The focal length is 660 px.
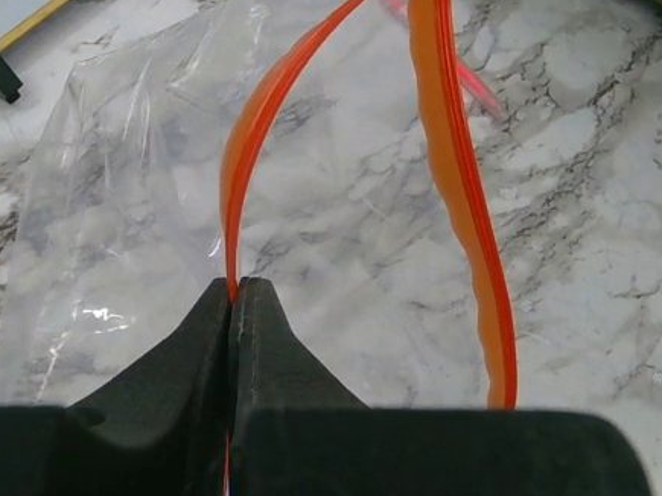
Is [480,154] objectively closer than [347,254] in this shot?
No

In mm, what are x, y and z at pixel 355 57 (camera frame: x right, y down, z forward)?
(15, -122, 418)

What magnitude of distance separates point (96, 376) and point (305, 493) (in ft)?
1.04

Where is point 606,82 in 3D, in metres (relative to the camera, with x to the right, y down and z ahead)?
(0.175, -0.106, 0.434)

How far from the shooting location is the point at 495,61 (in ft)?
1.41

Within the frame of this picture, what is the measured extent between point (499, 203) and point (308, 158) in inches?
4.47

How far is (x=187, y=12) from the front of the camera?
0.42 metres

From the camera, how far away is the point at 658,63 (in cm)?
44.6

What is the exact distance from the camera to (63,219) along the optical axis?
13.83 inches

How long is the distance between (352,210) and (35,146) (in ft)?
0.61

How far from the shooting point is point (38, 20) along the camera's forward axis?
14.48 inches

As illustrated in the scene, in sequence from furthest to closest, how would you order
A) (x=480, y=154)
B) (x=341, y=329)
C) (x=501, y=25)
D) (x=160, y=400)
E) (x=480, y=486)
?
(x=501, y=25), (x=480, y=154), (x=341, y=329), (x=160, y=400), (x=480, y=486)

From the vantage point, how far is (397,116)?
15.93 inches

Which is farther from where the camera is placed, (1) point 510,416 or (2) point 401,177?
(2) point 401,177

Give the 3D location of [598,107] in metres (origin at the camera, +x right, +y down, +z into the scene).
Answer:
(0.167, -0.089, 0.426)

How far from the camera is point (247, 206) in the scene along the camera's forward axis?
0.37 meters

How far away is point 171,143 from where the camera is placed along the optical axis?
0.38 metres

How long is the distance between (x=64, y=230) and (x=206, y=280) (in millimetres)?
83

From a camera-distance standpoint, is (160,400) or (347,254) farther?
(347,254)

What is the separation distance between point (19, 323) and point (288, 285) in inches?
5.54

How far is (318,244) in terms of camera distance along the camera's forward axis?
0.36 meters

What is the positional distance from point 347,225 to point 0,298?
0.622 feet

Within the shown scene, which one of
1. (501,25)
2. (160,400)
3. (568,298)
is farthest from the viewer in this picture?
(501,25)
